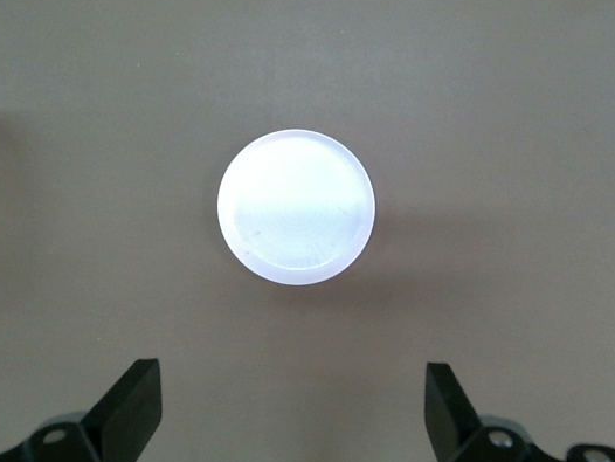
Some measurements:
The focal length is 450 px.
The straight-line distance between the gripper tips and the white plate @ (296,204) is 38 cm.
